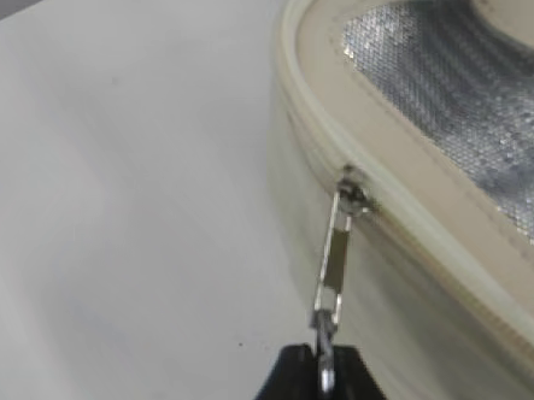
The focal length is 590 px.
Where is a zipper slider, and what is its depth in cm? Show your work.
Position in the image: (351, 203)
Edge pixels: (318, 375), (357, 171)
Span in pixels = √((357 - 318)² + (375 - 171)²) = 208 px
True span ≈ 4.1 cm
Distance from the camera = focal length · true span / span in pixels = 590 · 4.1 / 208 = 11.6 cm
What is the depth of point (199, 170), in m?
0.296
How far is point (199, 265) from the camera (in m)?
0.270
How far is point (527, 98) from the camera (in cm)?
13.5
